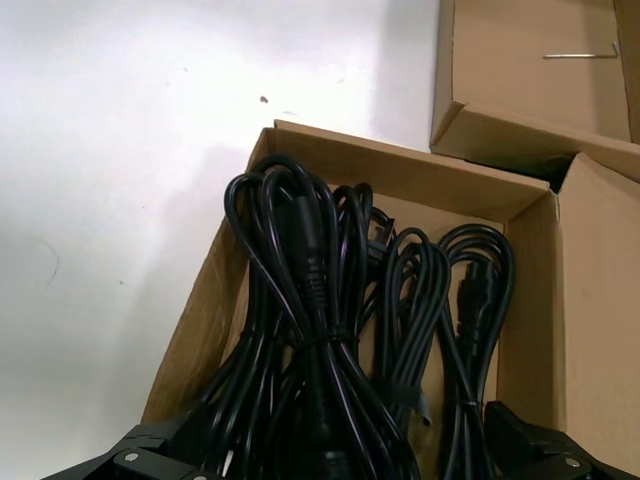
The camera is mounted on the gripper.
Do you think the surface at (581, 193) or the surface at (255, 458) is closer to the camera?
The surface at (255, 458).

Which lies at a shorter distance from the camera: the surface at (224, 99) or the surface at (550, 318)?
The surface at (550, 318).

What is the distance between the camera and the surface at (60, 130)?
Approximately 284 mm.

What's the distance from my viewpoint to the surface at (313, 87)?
Approximately 317 mm.

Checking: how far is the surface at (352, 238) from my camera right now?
Approximately 223 mm.

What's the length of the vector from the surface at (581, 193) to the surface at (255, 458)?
Approximately 250 mm.

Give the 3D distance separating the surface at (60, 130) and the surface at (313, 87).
Approximately 192 mm.

